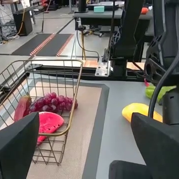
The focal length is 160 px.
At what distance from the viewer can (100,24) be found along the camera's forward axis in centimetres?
97.7

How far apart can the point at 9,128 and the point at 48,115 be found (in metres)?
0.340

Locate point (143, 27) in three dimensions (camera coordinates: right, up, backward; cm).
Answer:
(29.0, 33.7, -91.2)

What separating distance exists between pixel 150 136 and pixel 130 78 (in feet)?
1.682

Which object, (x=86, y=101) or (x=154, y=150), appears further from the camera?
(x=86, y=101)

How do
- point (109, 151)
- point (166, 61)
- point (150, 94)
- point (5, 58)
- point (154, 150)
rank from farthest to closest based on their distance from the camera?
point (5, 58)
point (150, 94)
point (109, 151)
point (166, 61)
point (154, 150)

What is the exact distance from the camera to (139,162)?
34.0 centimetres

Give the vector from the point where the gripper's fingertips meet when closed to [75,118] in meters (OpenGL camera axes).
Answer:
(-0.038, -0.061, -0.335)

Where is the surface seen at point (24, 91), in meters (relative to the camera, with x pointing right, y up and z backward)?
(-0.225, -0.006, -0.531)

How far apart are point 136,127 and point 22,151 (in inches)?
2.70

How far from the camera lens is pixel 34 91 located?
0.537 meters

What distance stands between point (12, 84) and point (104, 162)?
40.1 cm

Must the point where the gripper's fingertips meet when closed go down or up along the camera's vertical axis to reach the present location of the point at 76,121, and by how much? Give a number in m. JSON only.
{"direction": "down", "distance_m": 0.068}

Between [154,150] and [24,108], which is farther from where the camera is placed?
[24,108]

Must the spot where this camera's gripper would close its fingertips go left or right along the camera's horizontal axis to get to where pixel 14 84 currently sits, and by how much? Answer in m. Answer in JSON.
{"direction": "left", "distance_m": 0.262}

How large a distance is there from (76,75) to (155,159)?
52.3cm

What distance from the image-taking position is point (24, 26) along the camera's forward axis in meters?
3.749

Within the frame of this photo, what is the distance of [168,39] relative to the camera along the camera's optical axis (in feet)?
0.759

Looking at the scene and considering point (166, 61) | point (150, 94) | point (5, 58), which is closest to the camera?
point (166, 61)

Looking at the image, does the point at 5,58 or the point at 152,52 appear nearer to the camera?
the point at 152,52

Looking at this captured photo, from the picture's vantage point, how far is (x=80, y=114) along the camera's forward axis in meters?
0.456

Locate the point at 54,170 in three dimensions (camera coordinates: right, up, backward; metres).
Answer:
(-0.070, -0.162, -0.312)

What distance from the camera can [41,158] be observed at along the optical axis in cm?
33.1

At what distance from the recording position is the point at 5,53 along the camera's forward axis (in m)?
3.070

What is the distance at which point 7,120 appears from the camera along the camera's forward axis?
16.04 inches

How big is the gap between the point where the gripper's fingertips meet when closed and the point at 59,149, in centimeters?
26.9

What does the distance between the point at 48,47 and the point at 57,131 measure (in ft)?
10.087
